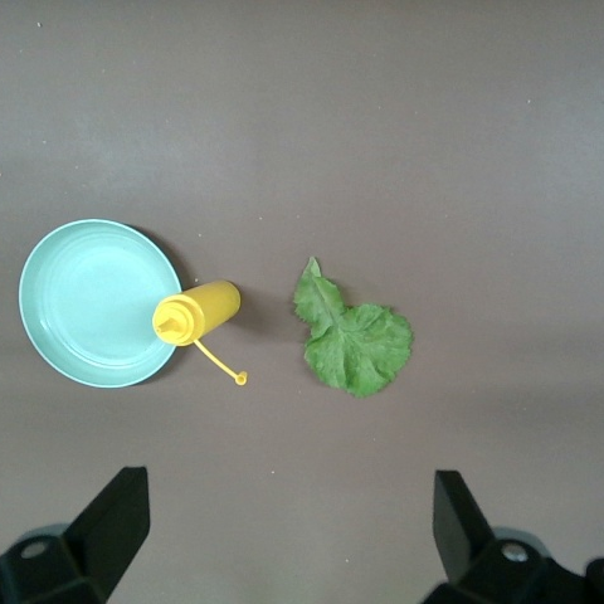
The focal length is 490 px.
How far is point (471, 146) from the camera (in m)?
0.528
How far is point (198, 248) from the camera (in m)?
0.568
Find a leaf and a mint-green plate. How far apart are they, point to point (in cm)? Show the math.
Leaf: pixel (359, 345), depth ≈ 56.4 cm
Mint-green plate: pixel (96, 277), depth ≈ 57.7 cm
Offset in the image plane ≈ 32.2 cm
Depth offset = 57.7 - 56.4 = 1.3 cm
Total distance = √(offset in the image plane² + depth offset²) = √(32.2² + 1.3²) = 32.2 cm
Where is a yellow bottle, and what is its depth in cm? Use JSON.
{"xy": [186, 315], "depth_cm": 42.6}
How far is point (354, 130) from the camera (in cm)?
53.4
